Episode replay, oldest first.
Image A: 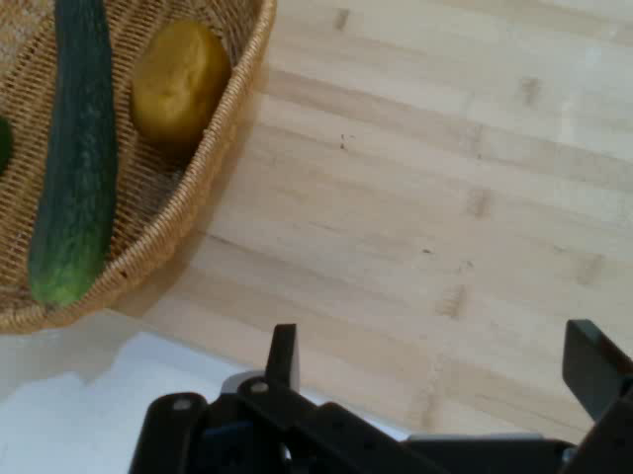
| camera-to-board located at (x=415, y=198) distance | 15.8 inches |
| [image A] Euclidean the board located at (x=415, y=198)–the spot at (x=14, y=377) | 11.1 inches |
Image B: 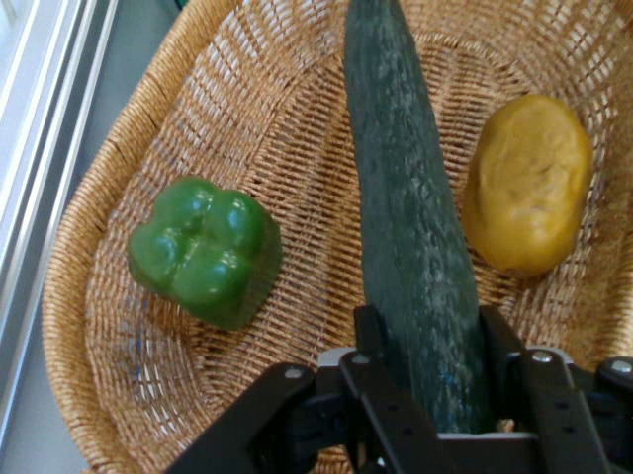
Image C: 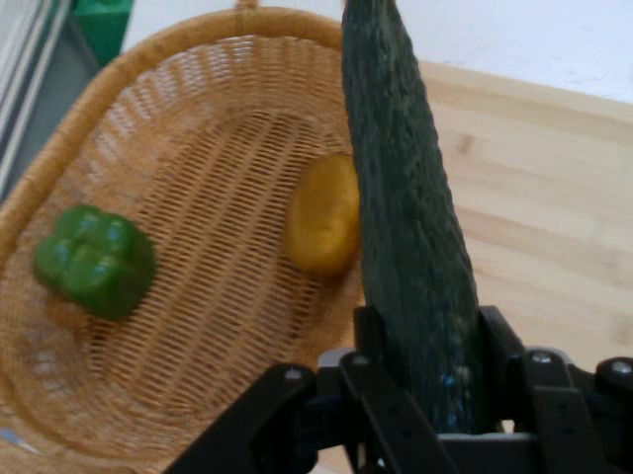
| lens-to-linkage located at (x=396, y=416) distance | 4.2 inches |
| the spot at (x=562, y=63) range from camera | 20.5 inches |
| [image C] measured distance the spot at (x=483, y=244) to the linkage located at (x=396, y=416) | 13.9 inches |
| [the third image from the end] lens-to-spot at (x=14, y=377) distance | 15.0 inches |
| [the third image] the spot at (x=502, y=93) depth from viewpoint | 20.0 inches |
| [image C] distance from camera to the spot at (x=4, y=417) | 13.2 inches |
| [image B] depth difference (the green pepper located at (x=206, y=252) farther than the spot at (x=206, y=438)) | 6.3 inches |
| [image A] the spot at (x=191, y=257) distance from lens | 15.8 inches |
